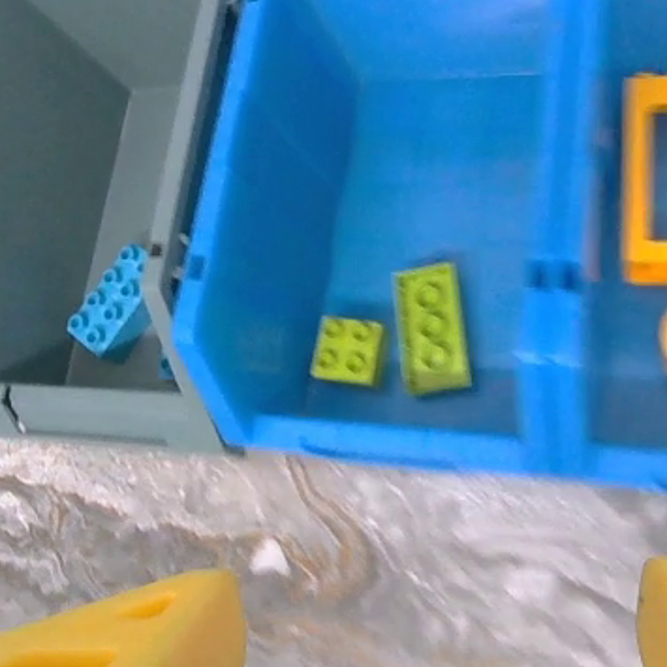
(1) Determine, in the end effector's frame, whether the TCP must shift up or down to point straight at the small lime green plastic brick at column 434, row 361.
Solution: Down.
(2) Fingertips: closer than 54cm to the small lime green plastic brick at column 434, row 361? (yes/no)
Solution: Yes.
